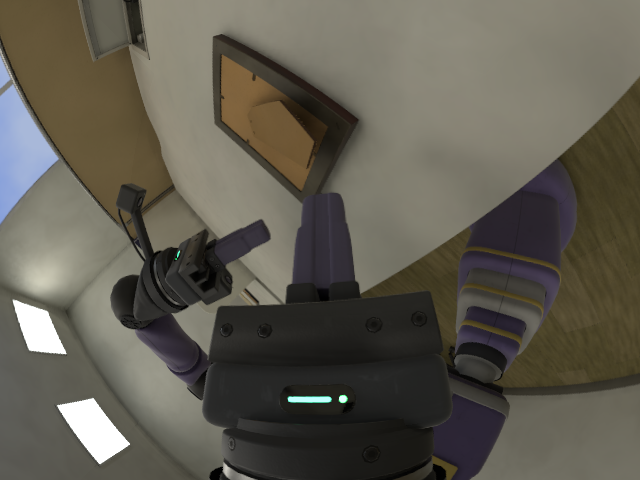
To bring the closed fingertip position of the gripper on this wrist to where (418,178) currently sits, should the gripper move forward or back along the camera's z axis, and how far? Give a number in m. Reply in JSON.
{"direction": "forward", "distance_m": 0.045}

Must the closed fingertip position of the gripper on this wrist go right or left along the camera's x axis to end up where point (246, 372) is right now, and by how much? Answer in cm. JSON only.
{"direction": "left", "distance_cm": 2.3}

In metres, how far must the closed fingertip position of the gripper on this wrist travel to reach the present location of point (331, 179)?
0.124

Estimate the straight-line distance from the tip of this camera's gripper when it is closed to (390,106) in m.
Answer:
0.090

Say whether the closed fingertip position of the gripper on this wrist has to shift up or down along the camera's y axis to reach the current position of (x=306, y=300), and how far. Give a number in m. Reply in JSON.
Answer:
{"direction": "down", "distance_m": 0.039}

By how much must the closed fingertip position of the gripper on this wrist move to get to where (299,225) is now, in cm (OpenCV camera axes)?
(-3.3, -0.3, 23.3)

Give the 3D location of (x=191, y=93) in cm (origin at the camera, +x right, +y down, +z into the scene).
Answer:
(-20.7, -23.6, 30.8)

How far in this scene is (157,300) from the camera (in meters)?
0.198

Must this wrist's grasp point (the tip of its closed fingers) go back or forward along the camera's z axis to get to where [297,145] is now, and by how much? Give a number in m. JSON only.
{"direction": "forward", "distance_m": 0.050}

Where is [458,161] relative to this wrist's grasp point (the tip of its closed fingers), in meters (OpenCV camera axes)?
(0.091, -0.035, 0.012)

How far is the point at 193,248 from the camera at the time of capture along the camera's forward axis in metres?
0.217

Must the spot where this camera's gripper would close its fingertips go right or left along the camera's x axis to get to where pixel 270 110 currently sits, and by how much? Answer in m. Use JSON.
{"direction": "left", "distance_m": 0.044}

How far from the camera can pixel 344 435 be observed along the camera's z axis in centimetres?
3.9

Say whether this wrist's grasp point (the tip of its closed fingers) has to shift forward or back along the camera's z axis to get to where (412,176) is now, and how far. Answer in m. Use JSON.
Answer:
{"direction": "forward", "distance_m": 0.048}

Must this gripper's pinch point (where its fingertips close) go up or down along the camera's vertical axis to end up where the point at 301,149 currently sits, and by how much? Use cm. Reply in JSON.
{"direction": "up", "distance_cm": 5.0}

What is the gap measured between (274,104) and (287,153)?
0.046m

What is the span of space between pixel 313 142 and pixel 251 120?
118mm

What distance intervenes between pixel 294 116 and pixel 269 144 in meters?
0.075

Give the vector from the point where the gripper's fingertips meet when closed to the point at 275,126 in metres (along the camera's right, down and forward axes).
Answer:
(-0.040, -0.079, 0.063)

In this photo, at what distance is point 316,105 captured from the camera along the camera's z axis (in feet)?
0.568
